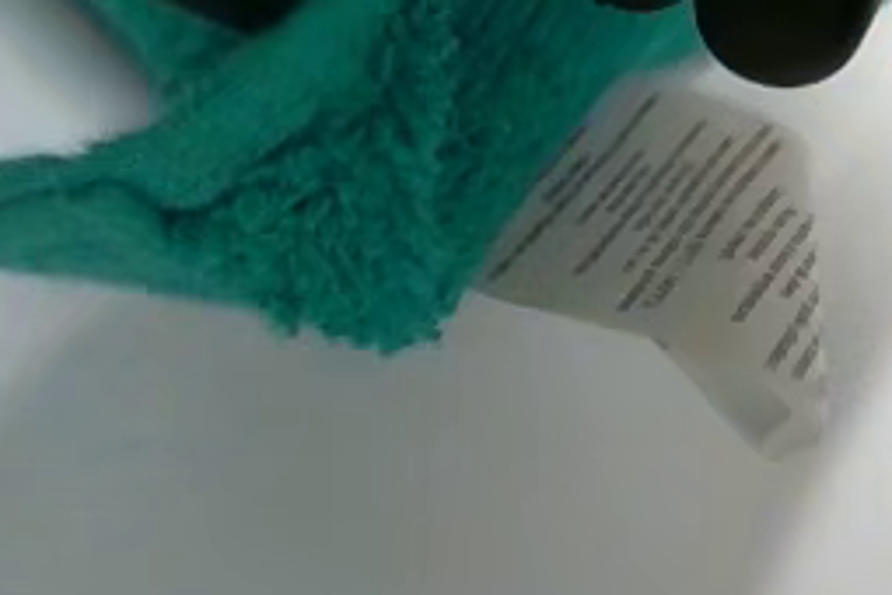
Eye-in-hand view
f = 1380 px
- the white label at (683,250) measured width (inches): 1.7
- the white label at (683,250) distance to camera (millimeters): 192
